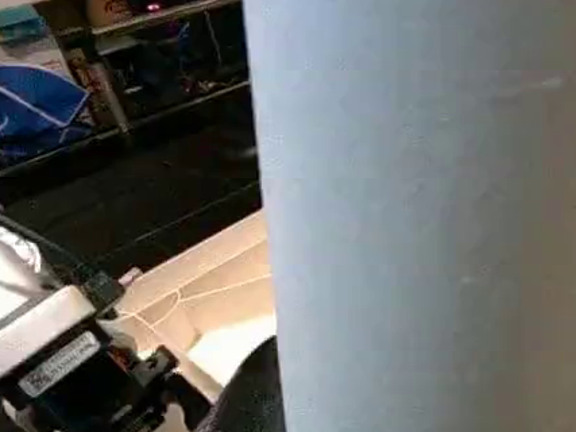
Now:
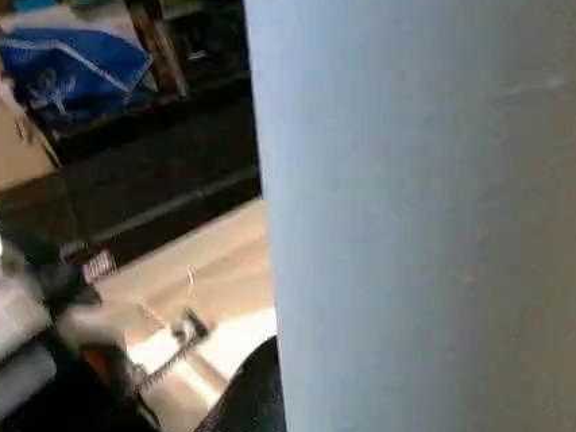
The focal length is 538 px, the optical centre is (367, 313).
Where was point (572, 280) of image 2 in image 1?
on the gripper
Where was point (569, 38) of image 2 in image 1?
on the gripper
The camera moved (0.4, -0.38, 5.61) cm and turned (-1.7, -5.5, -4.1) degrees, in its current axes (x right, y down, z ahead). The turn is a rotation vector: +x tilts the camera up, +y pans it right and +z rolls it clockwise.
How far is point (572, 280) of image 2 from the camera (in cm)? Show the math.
Same point in image 1: it moves with the camera, so can't triangulate
Depth ~ 5.2 cm
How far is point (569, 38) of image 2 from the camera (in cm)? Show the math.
Same point in image 1: it moves with the camera, so can't triangulate
Depth ~ 4.1 cm
